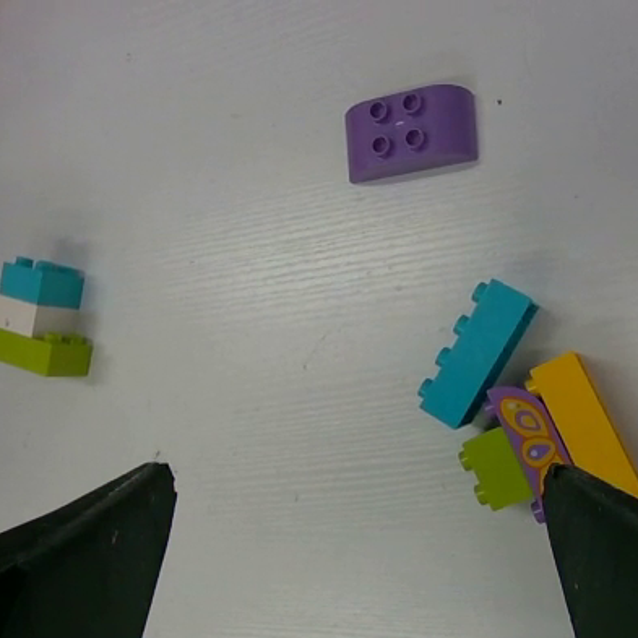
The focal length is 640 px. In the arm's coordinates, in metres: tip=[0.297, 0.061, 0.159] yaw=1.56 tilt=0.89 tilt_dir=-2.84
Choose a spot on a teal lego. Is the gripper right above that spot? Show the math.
Teal lego: at (478, 351)
Going straight down, the gripper lands at: (482, 425)
Offset right in the image ≈ 0.003 m
Offset up in the image ≈ 0.033 m
Image right, in the arm's axes = (cos(yaw), sin(yaw)) = (cos(1.56), sin(1.56)) = (0.011, 1.000)
Image up, in the arm's axes = (-sin(yaw), cos(yaw)) = (-1.000, 0.011)
Move = offset right * image right + offset up * image up = 0.003 * (0.011, 1.000) + 0.033 * (-1.000, 0.011) = (-0.033, 0.003) m
Goal = tip + move = (0.297, 0.061) + (-0.033, 0.003) = (0.264, 0.064) m
Length of the move = sqrt((-0.033)^2 + 0.003^2) = 0.033 m
Lined up (within 0.02 m)? 0.033 >= 0.02, so no
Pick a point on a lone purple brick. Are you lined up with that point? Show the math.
Lone purple brick: at (411, 132)
Going straight down, the gripper lands at: (482, 425)
Offset right in the image ≈ -0.028 m
Offset up in the image ≈ 0.133 m
Image right, in the arm's axes = (cos(yaw), sin(yaw)) = (cos(1.56), sin(1.56)) = (0.011, 1.000)
Image up, in the arm's axes = (-sin(yaw), cos(yaw)) = (-1.000, 0.011)
Move = offset right * image right + offset up * image up = -0.028 * (0.011, 1.000) + 0.133 * (-1.000, 0.011) = (-0.133, -0.027) m
Goal = tip + move = (0.297, 0.061) + (-0.133, -0.027) = (0.164, 0.034) m
Length of the move = sqrt((-0.133)^2 + (-0.027)^2) = 0.136 m
Lined up (within 0.02 m)? 0.136 >= 0.02, so no
